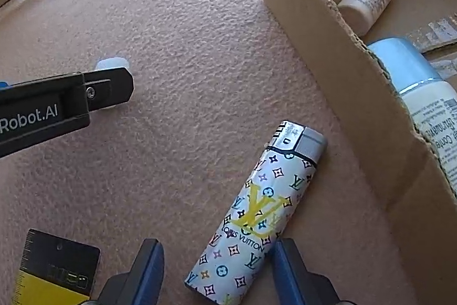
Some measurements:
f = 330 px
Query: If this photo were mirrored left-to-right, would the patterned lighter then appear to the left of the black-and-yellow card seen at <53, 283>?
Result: yes
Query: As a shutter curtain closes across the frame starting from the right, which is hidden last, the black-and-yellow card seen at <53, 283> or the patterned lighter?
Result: the black-and-yellow card
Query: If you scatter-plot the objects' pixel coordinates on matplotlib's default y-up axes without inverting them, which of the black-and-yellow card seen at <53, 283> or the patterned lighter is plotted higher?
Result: the black-and-yellow card
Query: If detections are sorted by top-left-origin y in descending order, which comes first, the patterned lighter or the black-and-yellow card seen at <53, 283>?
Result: the black-and-yellow card
